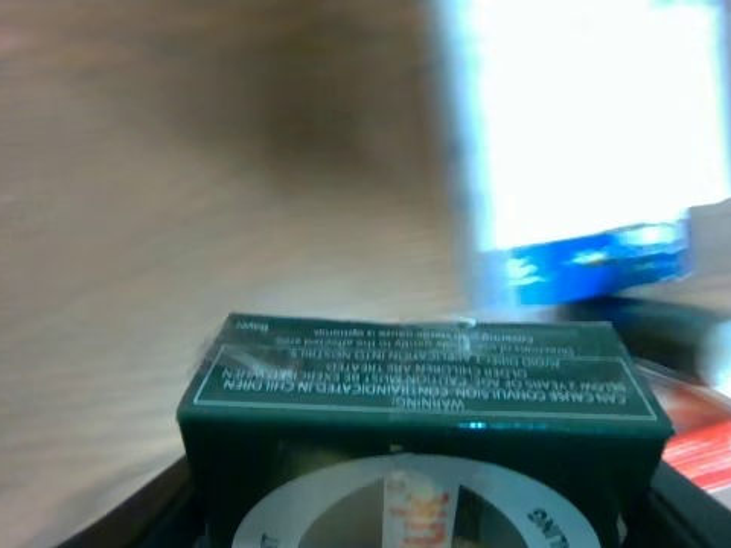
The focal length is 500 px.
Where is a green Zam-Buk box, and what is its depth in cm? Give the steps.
Pixel: (401, 434)
Edge pixels: (181, 431), (670, 431)
Apparent size = 670 − 181 = 489 px
True size ≈ 6.0 cm
Depth = focal length × true size ÷ apparent size = 500 × 6.0 ÷ 489 = 6.1 cm
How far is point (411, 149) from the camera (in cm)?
24.8
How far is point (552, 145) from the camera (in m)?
0.263
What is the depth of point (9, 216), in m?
0.214
